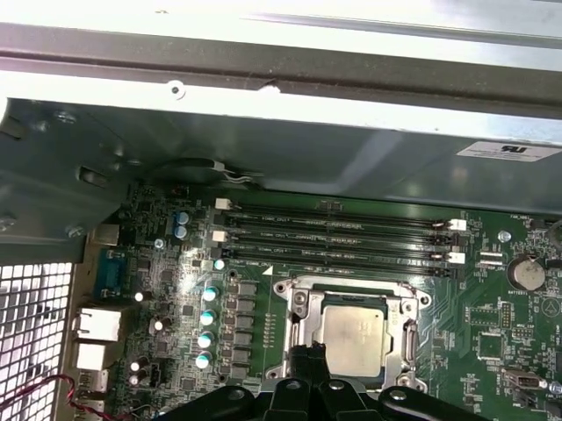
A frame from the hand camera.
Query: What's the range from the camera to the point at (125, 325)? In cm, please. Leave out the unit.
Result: 21
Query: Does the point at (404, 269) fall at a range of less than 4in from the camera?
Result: No.
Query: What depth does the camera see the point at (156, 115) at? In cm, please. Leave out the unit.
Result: 12
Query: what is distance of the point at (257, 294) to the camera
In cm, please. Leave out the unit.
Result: 23
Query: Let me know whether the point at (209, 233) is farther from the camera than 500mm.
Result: No.
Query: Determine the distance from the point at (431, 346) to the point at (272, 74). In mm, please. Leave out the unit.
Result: 208
